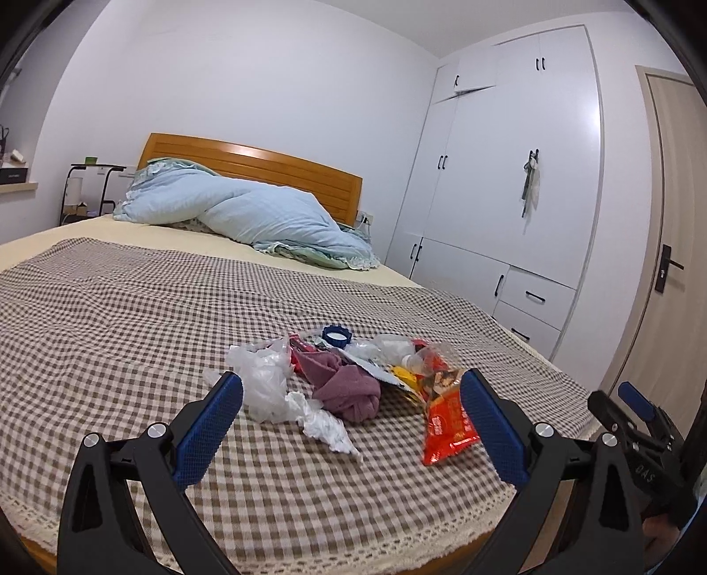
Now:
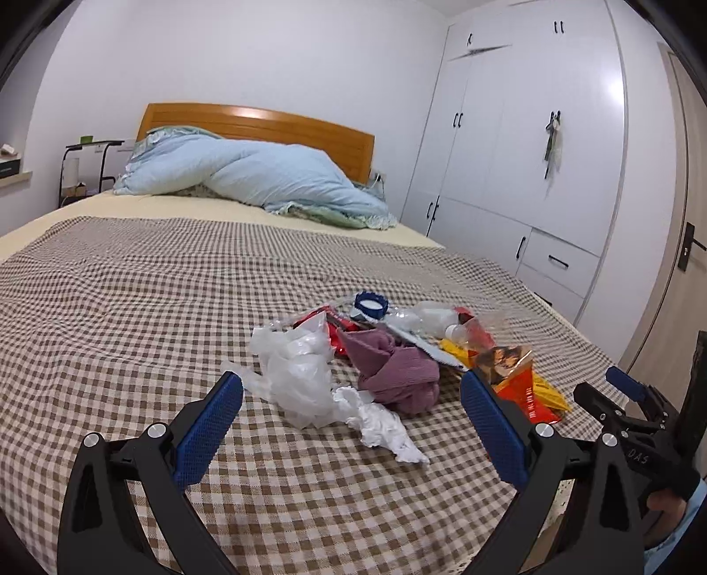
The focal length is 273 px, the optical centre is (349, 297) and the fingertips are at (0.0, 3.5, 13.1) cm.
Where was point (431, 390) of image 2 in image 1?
[370, 402]
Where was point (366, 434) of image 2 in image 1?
[307, 426]
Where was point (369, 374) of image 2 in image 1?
[319, 386]
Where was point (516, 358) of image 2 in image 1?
[452, 379]
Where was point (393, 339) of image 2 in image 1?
[340, 359]
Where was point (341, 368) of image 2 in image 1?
[301, 384]
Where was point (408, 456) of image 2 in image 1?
[341, 448]
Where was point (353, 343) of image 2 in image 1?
[306, 360]
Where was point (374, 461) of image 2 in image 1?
[315, 452]
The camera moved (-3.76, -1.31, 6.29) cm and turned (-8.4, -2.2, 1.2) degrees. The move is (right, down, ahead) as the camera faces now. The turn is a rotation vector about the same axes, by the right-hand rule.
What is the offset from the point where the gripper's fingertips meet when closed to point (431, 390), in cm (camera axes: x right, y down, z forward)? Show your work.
In image 1: (370, 402)
Lens distortion: too large to triangulate
Depth ≈ 22.6 cm
Right of the camera ≈ 7.3 cm
Down from the camera ≈ 8.3 cm
From the fingertips = (right, down, depth) − fingertips = (7.3, 8.3, 22.6) − (0.0, 3.5, 13.1) = (7.3, 4.8, 9.5) cm
Would the fingertips close on that exact spot? no
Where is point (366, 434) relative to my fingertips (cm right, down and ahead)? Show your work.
In image 1: (307, 426)
Lens distortion: small
Corrected for the turn = (307, 426) rotated by (8.4, 2.2, -1.2) degrees = (322, 380)
Disparity in y = 380 − 434 = -54 px
Pixels from centre = 380 − 297 = 83 px
Depth = (focal length × move down − pixels from centre × move ahead) / disparity = (273 × (-1.31) − 83 × 6.29) / (-54) = (-357.63 − 522.07) / (-54) = -879.7 / (-54) = 16.3 cm
Right of the camera ≈ 1.1 cm
Down from the camera ≈ 9.0 cm
From the fingertips = (right, down, depth) − fingertips = (1.1, 9.0, 16.3) − (0.0, 3.5, 13.1) = (1.1, 5.5, 3.2) cm
Would the fingertips close on that exact spot? no
